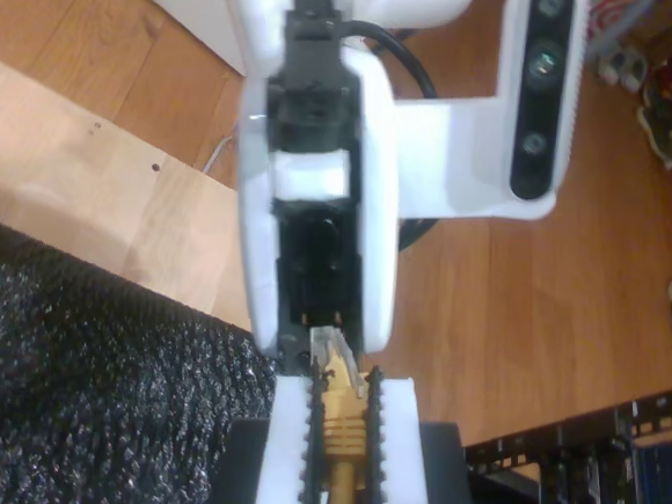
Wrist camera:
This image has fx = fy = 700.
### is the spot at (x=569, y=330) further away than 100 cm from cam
Yes.

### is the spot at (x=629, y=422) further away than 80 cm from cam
No.

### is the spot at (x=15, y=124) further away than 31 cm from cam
Yes.

